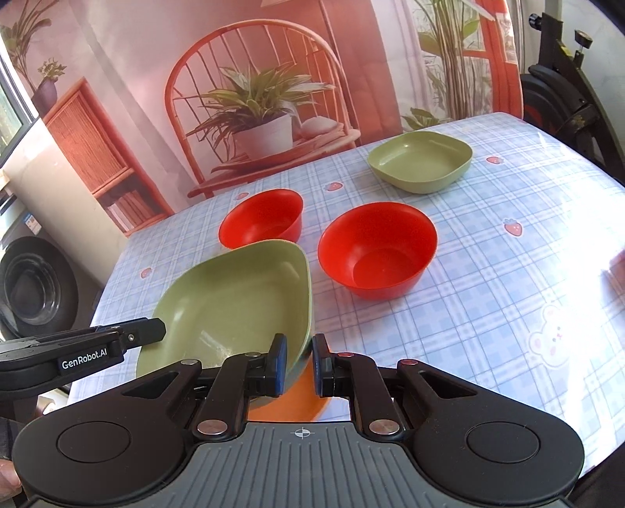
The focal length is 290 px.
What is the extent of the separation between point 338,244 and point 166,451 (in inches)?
11.28

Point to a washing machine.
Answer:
(35, 289)

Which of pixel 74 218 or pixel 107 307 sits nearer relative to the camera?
pixel 107 307

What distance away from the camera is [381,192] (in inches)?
15.96

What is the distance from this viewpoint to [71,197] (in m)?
0.993

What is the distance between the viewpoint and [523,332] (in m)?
0.206

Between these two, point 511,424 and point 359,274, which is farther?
point 359,274

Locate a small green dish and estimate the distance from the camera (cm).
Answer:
[420,162], 41.4 cm

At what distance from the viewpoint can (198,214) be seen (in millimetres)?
560

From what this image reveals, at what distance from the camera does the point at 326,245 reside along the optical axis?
304 mm

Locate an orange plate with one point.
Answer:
[288,406]

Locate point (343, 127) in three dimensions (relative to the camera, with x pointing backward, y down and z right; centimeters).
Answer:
(-65.1, -35.8, 11.1)

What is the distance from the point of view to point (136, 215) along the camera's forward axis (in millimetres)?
752

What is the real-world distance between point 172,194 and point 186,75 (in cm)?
33.1

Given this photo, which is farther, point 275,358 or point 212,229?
point 212,229

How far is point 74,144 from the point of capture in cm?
55.2

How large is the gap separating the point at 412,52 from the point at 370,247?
55.1 centimetres

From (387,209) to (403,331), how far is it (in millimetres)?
133

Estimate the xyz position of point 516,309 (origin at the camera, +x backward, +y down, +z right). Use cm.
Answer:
(-22.3, 3.6, 21.0)

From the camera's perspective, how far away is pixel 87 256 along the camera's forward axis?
1233 mm
